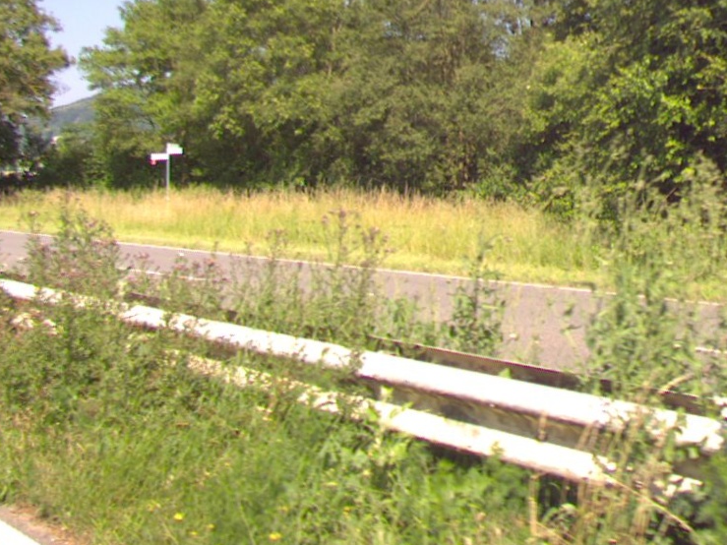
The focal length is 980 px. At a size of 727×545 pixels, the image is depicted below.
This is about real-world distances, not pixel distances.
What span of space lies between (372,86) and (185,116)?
14.7m

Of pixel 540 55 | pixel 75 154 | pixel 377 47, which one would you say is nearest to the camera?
pixel 540 55

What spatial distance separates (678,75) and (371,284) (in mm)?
6033

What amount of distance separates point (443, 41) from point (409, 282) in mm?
21633

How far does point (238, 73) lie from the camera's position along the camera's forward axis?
4226 cm

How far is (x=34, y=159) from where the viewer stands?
70130 mm

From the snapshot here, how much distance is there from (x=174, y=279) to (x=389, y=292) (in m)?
3.79

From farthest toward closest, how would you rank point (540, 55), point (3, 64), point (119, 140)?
point (119, 140) → point (3, 64) → point (540, 55)

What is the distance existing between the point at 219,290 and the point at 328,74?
32145mm

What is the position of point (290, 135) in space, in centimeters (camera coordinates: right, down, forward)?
(-314, -594, 4464)

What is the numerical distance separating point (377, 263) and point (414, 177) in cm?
1741

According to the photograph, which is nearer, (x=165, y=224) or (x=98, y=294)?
(x=98, y=294)

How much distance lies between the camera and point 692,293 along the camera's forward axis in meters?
13.2

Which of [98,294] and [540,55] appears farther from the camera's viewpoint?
[540,55]

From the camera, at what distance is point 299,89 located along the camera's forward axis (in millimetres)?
39982

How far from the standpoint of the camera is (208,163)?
53.8 metres

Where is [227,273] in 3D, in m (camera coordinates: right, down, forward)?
(-2.16, 0.00, 17.05)

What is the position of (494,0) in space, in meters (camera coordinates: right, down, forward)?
(4.52, -9.26, 33.71)

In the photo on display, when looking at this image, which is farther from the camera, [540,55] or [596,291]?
[540,55]

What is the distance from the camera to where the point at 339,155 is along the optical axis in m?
43.3

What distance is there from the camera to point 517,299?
13.0 metres

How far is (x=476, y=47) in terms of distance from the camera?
37.4 metres

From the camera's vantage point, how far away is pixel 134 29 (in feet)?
167
